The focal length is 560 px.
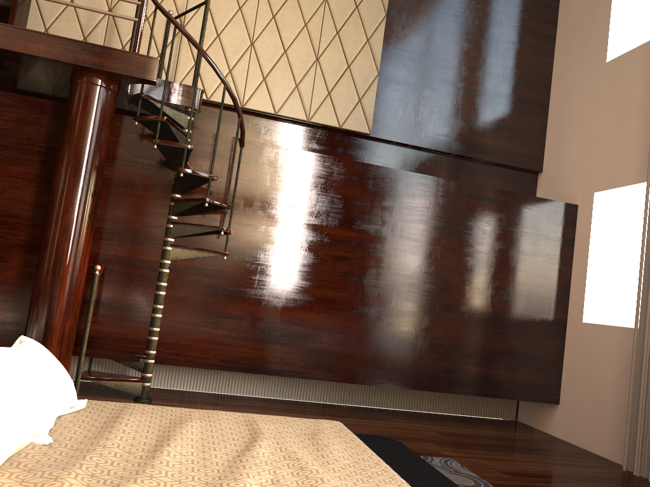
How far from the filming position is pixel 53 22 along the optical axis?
464 centimetres

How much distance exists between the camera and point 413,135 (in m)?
5.38

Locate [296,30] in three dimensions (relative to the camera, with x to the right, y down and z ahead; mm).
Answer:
(-263, -1943, 5121)

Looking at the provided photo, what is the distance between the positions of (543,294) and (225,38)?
3.59 m

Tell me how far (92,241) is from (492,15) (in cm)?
437

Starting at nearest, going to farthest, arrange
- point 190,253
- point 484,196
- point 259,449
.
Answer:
point 259,449 → point 190,253 → point 484,196

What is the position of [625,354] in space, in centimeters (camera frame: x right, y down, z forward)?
(229, 84, 429)

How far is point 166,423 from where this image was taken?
2107 mm

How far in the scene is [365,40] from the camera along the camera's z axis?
17.3 feet

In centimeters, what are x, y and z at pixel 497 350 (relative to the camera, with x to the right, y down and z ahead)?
(147, 91, 481)

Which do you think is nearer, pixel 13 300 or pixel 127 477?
pixel 127 477

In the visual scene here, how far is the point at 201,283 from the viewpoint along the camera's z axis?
13.9 feet

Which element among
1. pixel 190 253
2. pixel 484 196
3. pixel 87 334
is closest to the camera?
pixel 87 334

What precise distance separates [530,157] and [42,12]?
15.2 feet

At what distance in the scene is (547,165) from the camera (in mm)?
5638

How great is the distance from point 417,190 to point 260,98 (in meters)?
1.62

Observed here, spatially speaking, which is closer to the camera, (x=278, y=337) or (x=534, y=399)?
(x=278, y=337)

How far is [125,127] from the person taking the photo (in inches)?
164

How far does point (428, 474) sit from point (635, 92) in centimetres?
393

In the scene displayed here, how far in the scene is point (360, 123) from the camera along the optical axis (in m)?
5.22

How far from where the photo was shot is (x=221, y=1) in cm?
497

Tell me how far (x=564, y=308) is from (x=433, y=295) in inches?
49.7

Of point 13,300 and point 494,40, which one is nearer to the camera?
point 13,300
